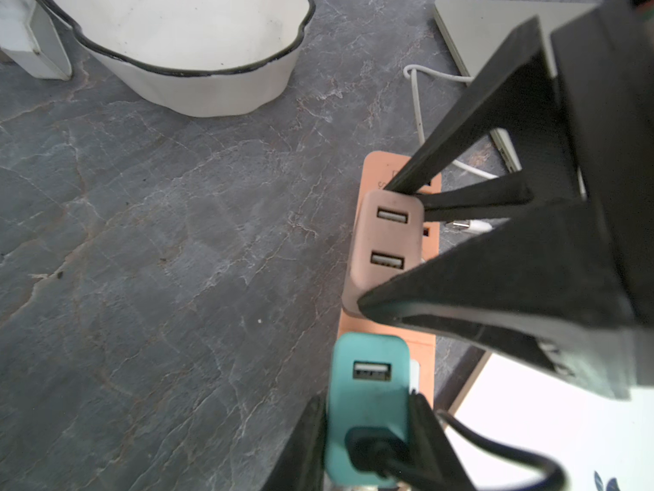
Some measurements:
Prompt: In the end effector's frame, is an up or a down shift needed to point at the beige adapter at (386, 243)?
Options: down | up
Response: up

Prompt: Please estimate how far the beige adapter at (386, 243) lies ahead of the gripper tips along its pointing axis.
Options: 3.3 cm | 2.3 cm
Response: 3.3 cm

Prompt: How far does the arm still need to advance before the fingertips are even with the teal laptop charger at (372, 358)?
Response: 0.5 cm

